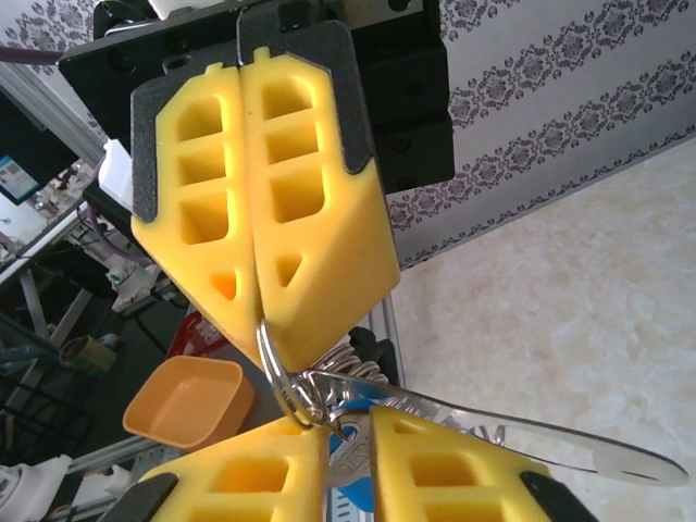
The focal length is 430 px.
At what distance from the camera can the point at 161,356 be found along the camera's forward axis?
2.75 meters

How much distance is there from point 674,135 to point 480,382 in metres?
0.57

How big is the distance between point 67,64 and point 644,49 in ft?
2.62

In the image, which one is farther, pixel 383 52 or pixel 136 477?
pixel 136 477

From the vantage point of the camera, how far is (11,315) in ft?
10.30

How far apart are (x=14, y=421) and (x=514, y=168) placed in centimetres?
315.3

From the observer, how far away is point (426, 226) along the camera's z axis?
83.6 centimetres

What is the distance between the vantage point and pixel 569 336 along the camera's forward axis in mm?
552

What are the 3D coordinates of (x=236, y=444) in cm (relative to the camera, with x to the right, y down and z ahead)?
(-1.9, 3.1, 7.3)

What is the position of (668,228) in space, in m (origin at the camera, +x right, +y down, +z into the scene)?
(0.439, -0.050, 0.581)

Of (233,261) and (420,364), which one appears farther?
(420,364)

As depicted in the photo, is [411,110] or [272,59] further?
[411,110]

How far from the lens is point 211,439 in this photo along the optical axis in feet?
2.25

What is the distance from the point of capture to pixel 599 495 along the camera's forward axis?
1.387 feet

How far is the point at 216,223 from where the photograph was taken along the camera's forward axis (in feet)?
0.29

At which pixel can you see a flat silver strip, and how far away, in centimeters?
[522,435], 49.9 centimeters

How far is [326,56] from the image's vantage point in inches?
3.60

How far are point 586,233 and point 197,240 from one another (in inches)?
27.01
